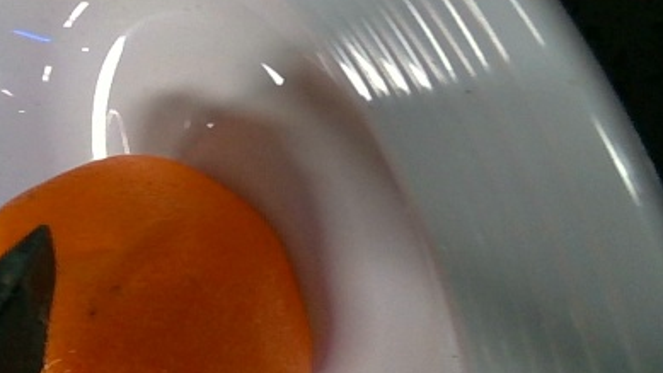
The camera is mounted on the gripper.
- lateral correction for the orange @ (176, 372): Left
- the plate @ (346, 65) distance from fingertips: 3.3 centimetres
